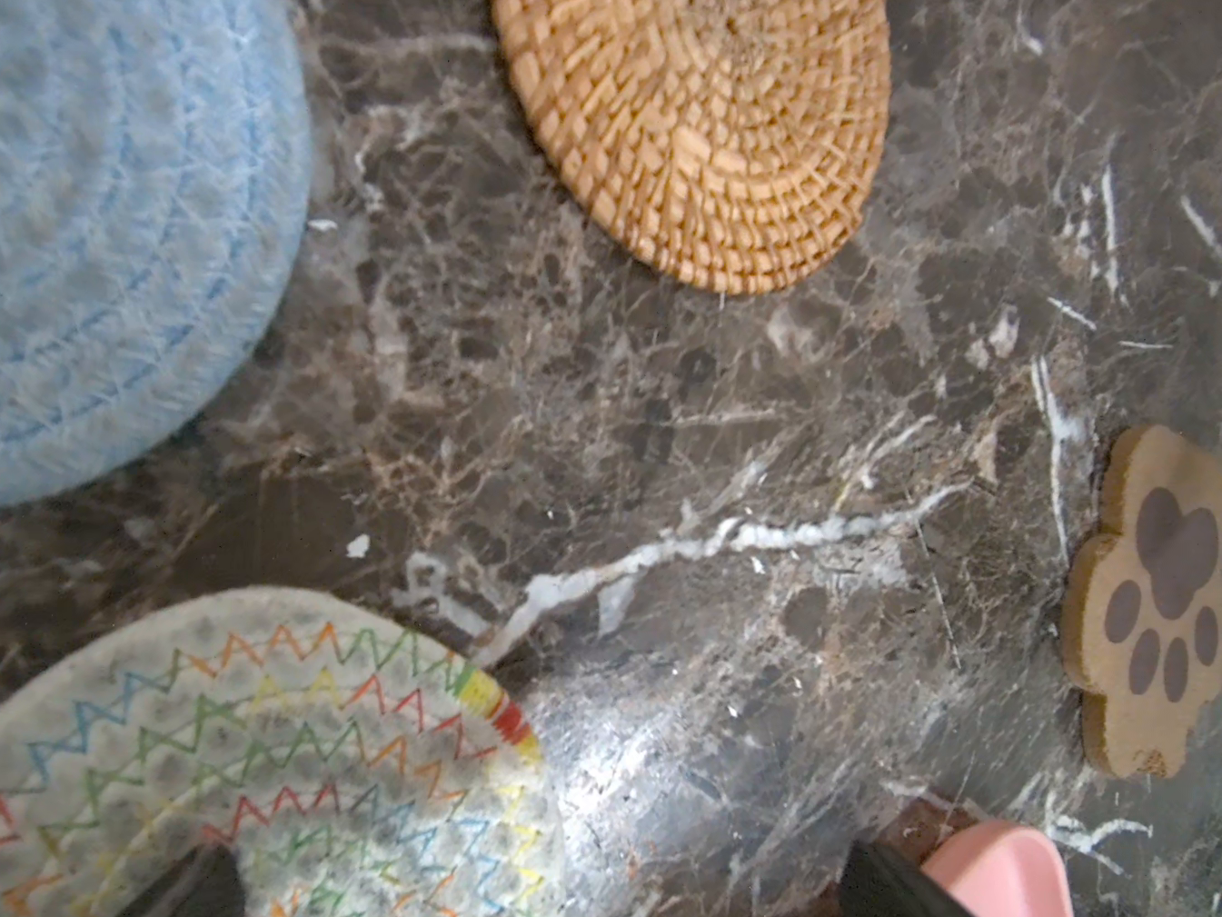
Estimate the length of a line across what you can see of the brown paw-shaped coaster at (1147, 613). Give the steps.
True span ≈ 12.1 cm
Opposite edges: (1133, 774), (1164, 427)
Span in the image = √((1164 − 1133)² + (774 − 427)²) = 348 px
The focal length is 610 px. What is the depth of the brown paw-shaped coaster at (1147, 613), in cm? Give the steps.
Distance from the camera = focal length × true span ÷ span in the image = 610 × 12.1 ÷ 348 = 21.2 cm
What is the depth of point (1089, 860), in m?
0.229
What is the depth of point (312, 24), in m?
0.102
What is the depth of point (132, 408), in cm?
8.8
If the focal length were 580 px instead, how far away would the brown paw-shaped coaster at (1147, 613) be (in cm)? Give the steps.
Distance from the camera = focal length × true span ÷ span in the image = 580 × 12.1 ÷ 348 = 20.2 cm
